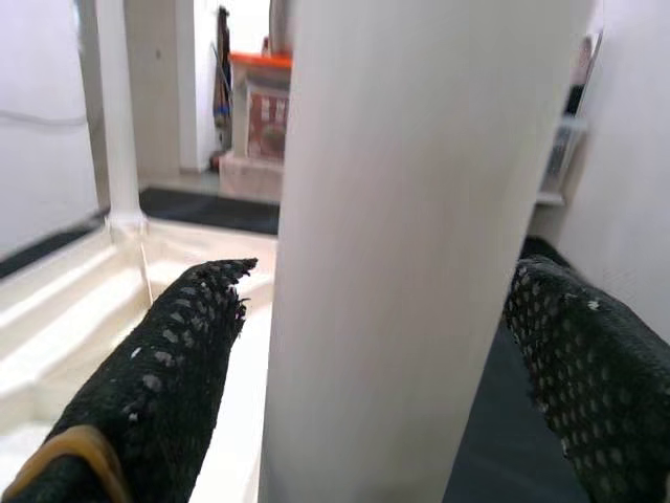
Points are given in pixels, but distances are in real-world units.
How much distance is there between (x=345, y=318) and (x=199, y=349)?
0.085ft

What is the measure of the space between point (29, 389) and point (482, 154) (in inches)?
14.93

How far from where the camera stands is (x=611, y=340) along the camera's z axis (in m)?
0.067

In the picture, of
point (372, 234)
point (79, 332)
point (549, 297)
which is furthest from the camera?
point (79, 332)

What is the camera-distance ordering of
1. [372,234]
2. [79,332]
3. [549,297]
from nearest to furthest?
[372,234]
[549,297]
[79,332]

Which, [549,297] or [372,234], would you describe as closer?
[372,234]

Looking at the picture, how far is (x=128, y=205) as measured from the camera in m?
0.554

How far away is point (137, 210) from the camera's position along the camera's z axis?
571 mm

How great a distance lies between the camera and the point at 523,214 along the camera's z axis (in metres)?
0.063

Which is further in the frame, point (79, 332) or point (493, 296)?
point (79, 332)

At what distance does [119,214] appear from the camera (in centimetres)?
55.2

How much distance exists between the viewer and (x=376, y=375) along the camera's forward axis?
2.51 inches

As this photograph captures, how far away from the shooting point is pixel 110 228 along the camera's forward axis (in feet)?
1.796

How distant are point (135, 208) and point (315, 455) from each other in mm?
564

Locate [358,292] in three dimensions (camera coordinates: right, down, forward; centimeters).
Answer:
(0.4, 0.7, 6.1)

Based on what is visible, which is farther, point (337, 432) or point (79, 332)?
point (79, 332)

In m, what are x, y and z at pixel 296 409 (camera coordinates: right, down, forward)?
(-0.006, 0.028, 0.074)

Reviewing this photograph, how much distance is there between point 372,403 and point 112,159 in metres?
0.553

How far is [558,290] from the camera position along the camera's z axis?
79 millimetres

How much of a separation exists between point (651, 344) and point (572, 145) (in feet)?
2.569

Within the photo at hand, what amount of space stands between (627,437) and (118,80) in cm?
56.6

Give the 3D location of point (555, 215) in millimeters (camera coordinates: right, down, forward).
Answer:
(413, -58, 784)

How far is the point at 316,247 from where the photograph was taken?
6.4cm
